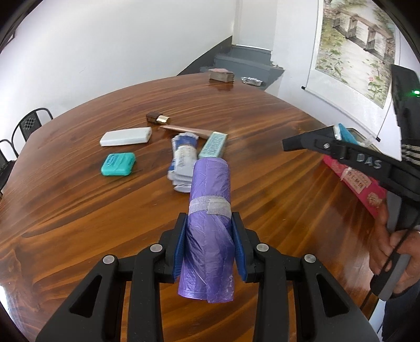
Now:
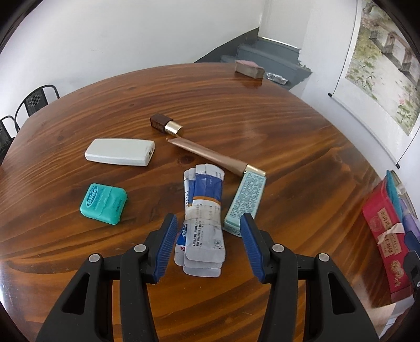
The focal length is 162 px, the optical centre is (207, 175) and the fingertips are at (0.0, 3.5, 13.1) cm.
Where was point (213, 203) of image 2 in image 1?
[191, 147]
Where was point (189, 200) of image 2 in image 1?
[176, 148]
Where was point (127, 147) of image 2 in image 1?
[132, 132]
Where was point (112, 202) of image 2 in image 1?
[126, 160]
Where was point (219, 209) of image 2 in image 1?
[195, 151]
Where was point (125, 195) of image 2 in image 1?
[134, 157]
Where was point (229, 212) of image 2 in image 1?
[201, 152]
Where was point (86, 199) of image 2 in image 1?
[106, 162]
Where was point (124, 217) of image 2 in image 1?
[134, 170]
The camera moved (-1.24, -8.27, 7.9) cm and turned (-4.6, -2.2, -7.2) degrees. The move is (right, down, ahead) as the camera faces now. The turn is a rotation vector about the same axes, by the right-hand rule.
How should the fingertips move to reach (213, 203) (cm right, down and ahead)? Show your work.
Same point in image 1: (191, 147)
Lens distortion: small
Corrected for the turn = (191, 147) rotated by (4.6, 2.2, 7.2) degrees = (202, 132)
Disparity in y = 132 - 203 = -71 px
Pixels from centre = 132 - 175 = -43 px
Depth = (focal length * move down - pixels from centre * move ahead) / disparity = (162 * (-8.27) - (-43) * 7.9) / (-71) = (-1339.74 - (-339.7)) / (-71) = -1000.04 / (-71) = 14.1 cm
Right of the camera = (x - centre x) * depth / focal length = (213 - 207) * 14.1 / 162 = 0.5 cm
Down from the camera = (y - centre y) * depth / focal length = (203 - 175) * 14.1 / 162 = 2.4 cm
From the fingertips = (right, down, depth) - fingertips = (0.5, 2.4, 14.1) - (0.0, 3.5, 13.1) = (0.5, -1.1, 1.0) cm
Between the fingers? maybe
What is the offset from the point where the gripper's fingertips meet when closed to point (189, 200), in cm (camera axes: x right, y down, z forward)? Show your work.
Same point in image 1: (176, 148)
Lens distortion: small
Corrected for the turn = (176, 148) rotated by (4.6, 2.2, 7.2) degrees = (186, 131)
Disparity in y = 131 - 200 = -69 px
Pixels from centre = 131 - 175 = -44 px
Depth = (focal length * move down - pixels from centre * move ahead) / disparity = (162 * (-8.27) - (-44) * 7.9) / (-69) = (-1339.74 - (-347.6)) / (-69) = -992.14 / (-69) = 14.4 cm
Right of the camera = (x - centre x) * depth / focal length = (189 - 207) * 14.4 / 162 = -1.6 cm
Down from the camera = (y - centre y) * depth / focal length = (200 - 175) * 14.4 / 162 = 2.2 cm
From the fingertips = (right, down, depth) - fingertips = (-1.6, 2.2, 14.4) - (0.0, 3.5, 13.1) = (-1.6, -1.3, 1.3) cm
Between the fingers? no
